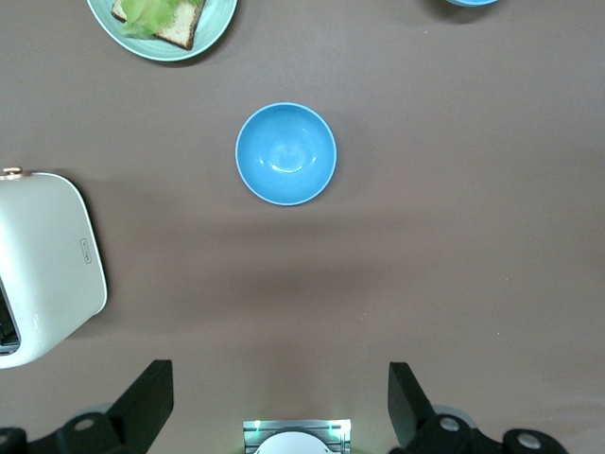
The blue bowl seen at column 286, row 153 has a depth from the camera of 20.8 inches.
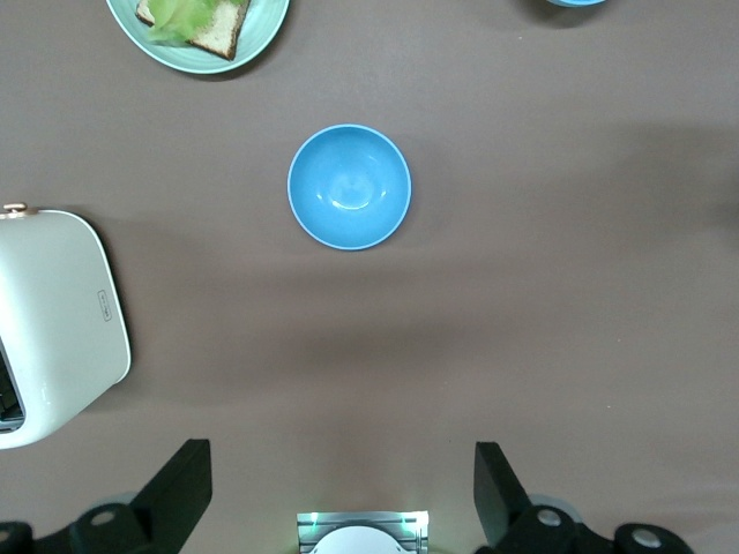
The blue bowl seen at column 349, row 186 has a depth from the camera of 20.8 inches.
